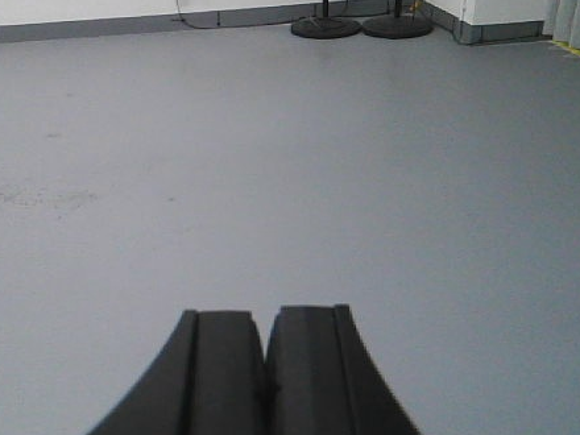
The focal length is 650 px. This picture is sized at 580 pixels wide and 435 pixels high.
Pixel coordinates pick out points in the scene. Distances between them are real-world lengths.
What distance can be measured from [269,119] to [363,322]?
4.000 ft

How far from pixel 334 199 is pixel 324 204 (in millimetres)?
40

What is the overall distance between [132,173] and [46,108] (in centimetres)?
76.4

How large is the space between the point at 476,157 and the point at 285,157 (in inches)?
24.53

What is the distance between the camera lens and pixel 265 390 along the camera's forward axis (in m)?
0.12

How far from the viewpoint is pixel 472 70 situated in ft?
9.47

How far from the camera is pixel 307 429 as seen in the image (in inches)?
4.17

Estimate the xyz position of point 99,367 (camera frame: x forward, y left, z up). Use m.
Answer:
(1.332, 0.390, -0.306)

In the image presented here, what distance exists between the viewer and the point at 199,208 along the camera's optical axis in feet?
6.16

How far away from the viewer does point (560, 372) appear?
51.68 inches

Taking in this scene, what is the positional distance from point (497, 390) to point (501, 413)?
0.05 m

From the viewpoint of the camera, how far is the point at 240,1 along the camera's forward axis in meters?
3.60

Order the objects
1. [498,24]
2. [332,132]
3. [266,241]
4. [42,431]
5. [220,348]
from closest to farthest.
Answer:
[220,348]
[42,431]
[266,241]
[332,132]
[498,24]

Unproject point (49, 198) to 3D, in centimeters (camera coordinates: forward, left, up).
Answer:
(194.7, 73.0, 5.7)

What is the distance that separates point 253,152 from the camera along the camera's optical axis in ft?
7.23

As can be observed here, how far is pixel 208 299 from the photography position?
1.51 meters

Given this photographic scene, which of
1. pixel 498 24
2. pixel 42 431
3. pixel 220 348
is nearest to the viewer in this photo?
pixel 220 348

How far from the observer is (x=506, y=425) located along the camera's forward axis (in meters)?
1.20

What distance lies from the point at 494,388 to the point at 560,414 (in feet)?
0.39

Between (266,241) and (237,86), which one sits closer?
(266,241)

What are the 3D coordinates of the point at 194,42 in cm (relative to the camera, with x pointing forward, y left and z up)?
(336.7, 50.2, 92.0)

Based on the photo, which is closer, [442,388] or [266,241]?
[442,388]

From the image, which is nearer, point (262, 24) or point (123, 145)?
point (123, 145)
